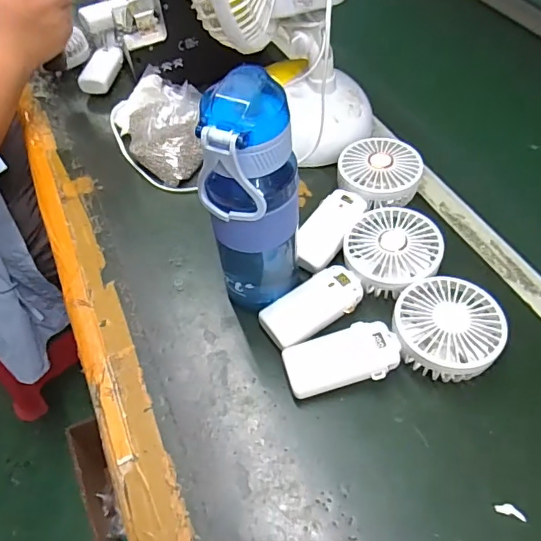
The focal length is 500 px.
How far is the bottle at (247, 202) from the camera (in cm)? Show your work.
Edge pixels: (242, 64), (254, 310)
Actual span ≈ 20.2 cm
Span in pixels = √((254 − 242)² + (310 − 64)²) = 246 px
Distance from the camera = focal length × actual span / span in pixels = 500 × 20.2 / 246 = 41.1 cm
